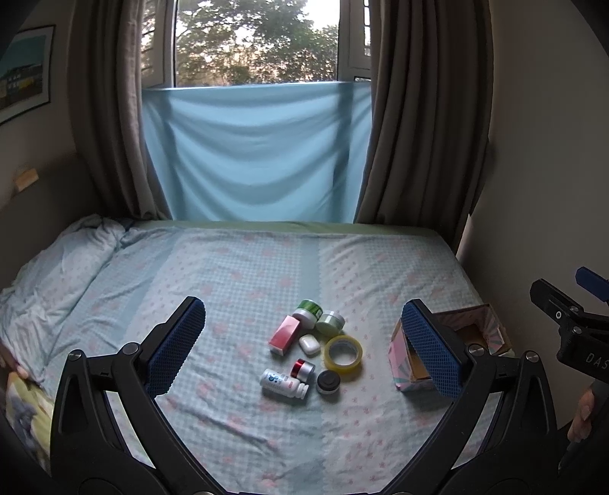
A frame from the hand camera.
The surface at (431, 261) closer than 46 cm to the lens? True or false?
False
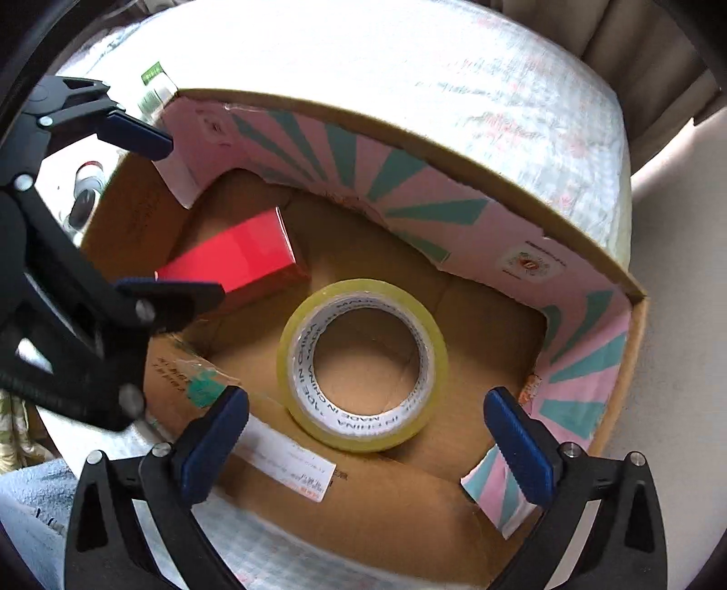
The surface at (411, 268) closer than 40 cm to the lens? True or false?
True
